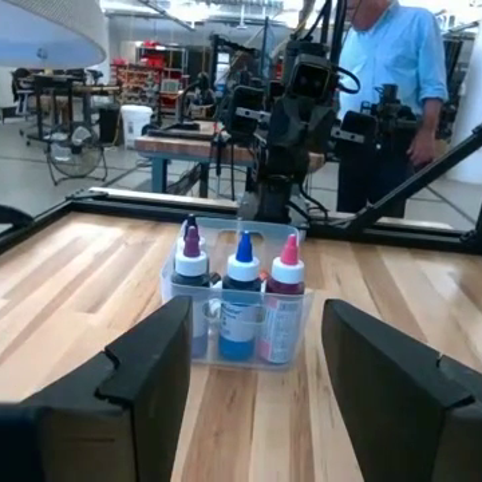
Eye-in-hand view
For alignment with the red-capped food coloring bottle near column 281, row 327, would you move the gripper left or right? right
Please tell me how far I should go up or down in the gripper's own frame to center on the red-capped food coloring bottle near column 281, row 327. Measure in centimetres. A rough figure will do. down by 13
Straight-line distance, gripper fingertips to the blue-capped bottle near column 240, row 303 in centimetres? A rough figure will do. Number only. 25
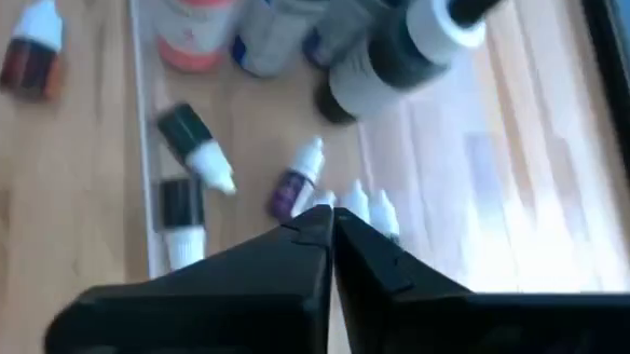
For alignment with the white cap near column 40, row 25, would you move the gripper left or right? left
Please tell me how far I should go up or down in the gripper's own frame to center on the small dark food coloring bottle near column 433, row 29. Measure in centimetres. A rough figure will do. up by 6
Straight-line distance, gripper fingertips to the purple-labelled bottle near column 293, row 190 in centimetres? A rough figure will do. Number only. 8
